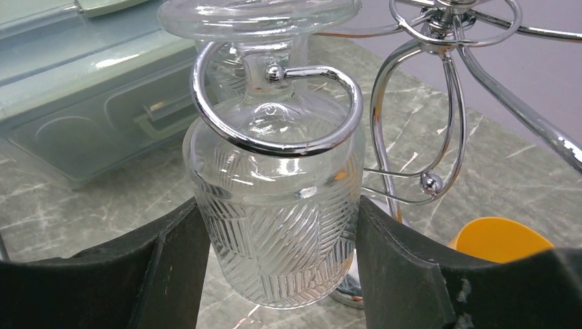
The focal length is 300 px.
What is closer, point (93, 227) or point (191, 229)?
point (191, 229)

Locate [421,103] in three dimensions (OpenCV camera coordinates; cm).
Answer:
(23.2, -11.0, 55.0)

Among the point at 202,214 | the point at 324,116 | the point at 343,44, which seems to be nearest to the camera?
the point at 324,116

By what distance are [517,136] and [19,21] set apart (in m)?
0.713

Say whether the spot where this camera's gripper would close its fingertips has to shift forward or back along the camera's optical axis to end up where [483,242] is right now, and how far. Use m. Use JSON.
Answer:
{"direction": "forward", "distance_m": 0.106}

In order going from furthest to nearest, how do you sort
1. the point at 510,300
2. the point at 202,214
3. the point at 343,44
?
the point at 343,44 > the point at 202,214 > the point at 510,300

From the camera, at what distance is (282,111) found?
0.098 m

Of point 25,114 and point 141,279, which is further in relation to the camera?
point 25,114

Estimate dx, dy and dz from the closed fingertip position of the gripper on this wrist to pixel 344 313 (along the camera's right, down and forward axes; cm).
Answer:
(6.3, 16.1, 20.4)

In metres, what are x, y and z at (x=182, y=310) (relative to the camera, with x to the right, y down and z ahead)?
(-0.040, 0.052, 0.104)

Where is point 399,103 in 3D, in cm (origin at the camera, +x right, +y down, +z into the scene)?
(19.1, -11.2, 55.3)

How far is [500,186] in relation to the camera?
0.448m

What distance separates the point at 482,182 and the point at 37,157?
2.008 ft

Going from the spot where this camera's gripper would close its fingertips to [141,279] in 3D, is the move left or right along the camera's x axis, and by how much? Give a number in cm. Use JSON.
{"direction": "left", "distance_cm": 3.5}

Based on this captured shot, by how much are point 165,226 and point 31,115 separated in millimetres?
338

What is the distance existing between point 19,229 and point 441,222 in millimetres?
599

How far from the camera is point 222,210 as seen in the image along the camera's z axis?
0.335 ft

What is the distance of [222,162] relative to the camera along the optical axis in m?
0.098

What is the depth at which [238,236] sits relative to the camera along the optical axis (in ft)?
0.349

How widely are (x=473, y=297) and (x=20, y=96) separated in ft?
1.435

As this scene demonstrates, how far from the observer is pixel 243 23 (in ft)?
0.262

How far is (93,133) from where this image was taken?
38.1 centimetres

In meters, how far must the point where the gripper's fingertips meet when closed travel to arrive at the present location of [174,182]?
0.361

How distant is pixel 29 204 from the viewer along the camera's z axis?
1.451ft

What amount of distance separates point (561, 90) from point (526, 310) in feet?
1.780

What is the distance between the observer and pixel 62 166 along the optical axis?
1.298ft

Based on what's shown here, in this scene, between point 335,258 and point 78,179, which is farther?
point 78,179
